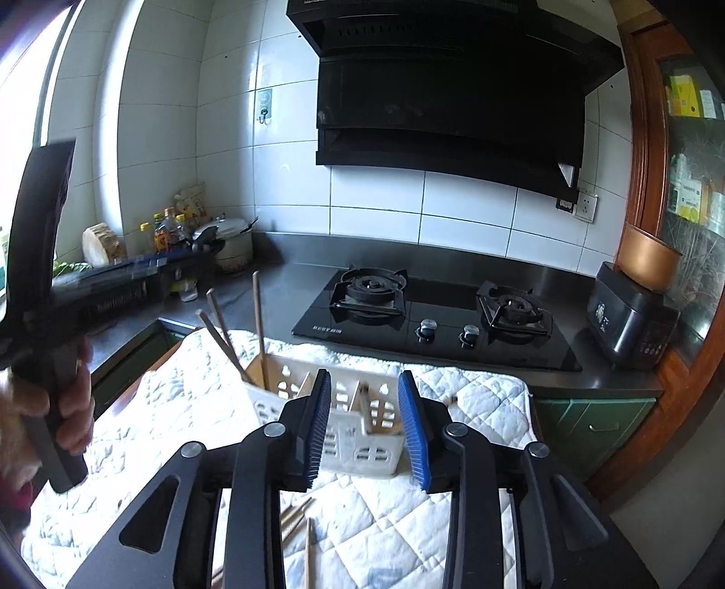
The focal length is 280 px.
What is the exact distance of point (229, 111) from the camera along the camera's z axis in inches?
32.95

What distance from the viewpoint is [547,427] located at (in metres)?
0.55

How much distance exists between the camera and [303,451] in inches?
2.78

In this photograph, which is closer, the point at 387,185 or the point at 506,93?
the point at 506,93

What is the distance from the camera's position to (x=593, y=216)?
72.4cm

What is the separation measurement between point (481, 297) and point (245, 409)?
72.5 centimetres

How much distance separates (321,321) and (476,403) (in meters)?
0.42

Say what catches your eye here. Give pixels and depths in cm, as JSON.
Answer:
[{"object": "white caddy", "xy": [358, 449], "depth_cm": 29.4}]

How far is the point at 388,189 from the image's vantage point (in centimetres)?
89.3

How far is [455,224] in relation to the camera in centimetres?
89.9

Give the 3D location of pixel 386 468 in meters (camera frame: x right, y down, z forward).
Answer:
(0.032, 0.203, 0.314)

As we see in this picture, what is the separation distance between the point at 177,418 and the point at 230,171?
987mm

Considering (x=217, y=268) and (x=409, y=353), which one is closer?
(x=409, y=353)

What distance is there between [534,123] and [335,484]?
3.337 ft

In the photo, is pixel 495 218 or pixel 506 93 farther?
pixel 495 218

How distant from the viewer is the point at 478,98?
1.976 feet

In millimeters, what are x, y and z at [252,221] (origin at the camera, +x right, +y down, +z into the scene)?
(-447, -360, 1049)

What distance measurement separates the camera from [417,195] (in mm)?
882
